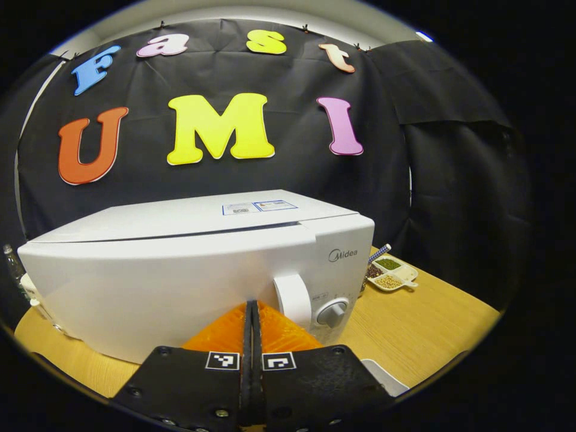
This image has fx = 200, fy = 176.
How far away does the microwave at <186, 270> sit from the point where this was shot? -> Approx. 11.0cm
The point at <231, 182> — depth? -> Approx. 56.7cm
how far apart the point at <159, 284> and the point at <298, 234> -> Approx. 11.0cm
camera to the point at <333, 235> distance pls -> Approx. 14.8cm
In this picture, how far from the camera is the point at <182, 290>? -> Approx. 11.2cm
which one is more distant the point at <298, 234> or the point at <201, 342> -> The point at <298, 234>
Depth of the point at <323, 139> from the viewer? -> Approx. 67.2cm
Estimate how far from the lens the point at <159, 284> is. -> Approx. 10.4cm
